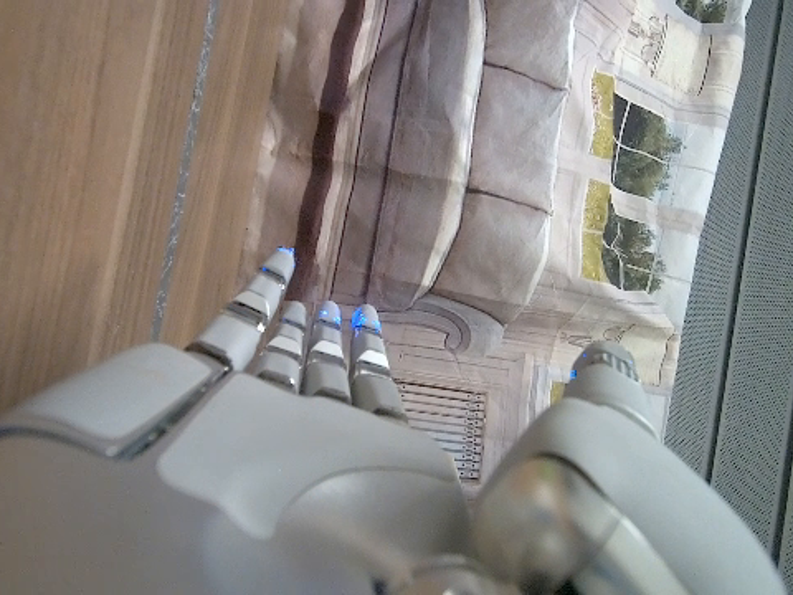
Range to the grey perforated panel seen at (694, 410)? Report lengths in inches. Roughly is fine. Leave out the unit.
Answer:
48
